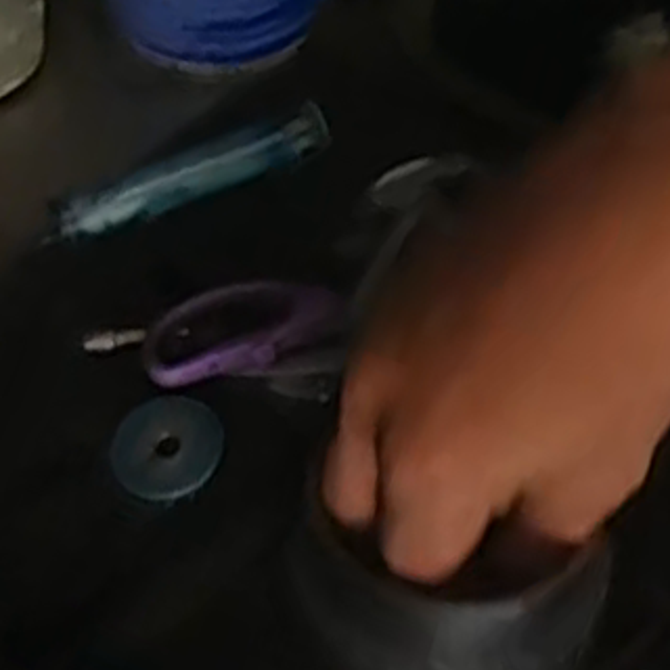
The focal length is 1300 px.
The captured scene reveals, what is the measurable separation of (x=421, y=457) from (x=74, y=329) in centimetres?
20.6

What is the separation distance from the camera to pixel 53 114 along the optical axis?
553 mm

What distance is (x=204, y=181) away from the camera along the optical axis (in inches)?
19.62

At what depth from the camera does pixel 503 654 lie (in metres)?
0.340

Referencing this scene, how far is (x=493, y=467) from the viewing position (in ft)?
0.991

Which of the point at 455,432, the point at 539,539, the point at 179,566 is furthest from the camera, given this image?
the point at 179,566

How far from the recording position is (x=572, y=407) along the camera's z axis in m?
0.302

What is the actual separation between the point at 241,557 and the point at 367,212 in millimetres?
154

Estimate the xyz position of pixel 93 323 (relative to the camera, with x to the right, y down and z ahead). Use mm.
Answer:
(-87, -4, 472)

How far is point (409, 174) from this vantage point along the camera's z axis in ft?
1.645

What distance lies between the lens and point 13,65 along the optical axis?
530mm

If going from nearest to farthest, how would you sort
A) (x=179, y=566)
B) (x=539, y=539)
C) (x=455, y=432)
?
(x=455, y=432)
(x=539, y=539)
(x=179, y=566)

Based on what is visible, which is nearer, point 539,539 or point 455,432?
point 455,432

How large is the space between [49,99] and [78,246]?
9.6 cm

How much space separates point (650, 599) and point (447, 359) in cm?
13.5

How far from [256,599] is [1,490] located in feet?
0.332

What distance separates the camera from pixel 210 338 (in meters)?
0.453

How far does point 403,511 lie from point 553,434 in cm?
4.0

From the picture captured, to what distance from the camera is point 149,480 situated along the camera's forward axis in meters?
0.427

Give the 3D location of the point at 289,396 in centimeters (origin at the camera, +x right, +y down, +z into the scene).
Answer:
(-1.5, 2.1, 44.7)

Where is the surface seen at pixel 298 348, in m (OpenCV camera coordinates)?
(-0.013, 0.005, 0.452)

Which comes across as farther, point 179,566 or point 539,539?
point 179,566
